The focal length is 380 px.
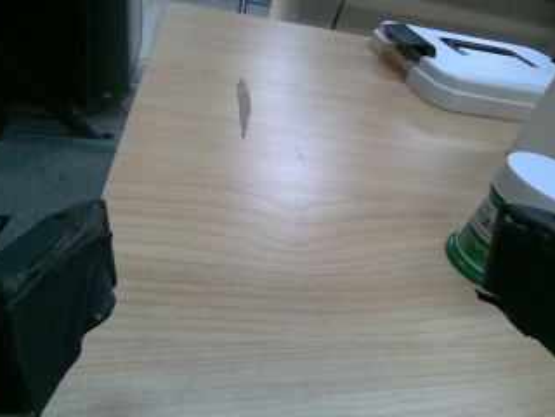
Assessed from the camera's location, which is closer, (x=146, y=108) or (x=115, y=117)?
(x=146, y=108)

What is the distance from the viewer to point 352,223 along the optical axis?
194 mm

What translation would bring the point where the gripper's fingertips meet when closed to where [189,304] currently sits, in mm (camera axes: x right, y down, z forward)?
(-37, 33, 24)

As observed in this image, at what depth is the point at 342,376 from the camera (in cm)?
12.9

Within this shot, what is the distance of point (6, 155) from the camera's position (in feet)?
3.56

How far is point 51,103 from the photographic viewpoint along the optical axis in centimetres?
114.9

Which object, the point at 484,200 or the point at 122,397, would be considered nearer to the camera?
the point at 122,397

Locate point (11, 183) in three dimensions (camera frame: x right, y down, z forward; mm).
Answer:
(-744, -71, 1011)

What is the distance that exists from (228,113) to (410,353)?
180mm

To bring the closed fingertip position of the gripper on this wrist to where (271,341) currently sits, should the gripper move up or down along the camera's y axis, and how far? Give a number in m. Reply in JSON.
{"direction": "down", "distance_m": 0.045}

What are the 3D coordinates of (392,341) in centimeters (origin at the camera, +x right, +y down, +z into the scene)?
(4.4, 5.0, 14.5)

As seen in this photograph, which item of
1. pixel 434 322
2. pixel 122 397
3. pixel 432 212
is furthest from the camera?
pixel 432 212

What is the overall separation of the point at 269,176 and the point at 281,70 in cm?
16.4

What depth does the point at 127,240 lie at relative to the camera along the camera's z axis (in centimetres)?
15.0

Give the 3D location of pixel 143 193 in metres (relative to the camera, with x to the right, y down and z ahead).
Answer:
(-0.063, -0.007, 0.174)

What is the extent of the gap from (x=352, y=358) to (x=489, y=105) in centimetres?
30.8

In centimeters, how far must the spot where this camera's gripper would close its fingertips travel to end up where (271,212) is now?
7.3

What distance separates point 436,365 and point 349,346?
3.3cm

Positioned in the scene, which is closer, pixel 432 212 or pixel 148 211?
pixel 148 211

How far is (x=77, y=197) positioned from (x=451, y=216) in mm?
1048

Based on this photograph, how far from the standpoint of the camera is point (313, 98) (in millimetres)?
302

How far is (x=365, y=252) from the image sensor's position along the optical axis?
0.586ft

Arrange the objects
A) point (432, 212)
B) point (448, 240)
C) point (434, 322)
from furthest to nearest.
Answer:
point (432, 212) > point (448, 240) > point (434, 322)

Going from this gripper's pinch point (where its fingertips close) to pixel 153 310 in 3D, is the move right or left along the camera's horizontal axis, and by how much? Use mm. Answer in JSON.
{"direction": "left", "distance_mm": 48}

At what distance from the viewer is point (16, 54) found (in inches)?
43.56

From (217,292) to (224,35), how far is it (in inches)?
12.21

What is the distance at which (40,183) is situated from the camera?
1.04m
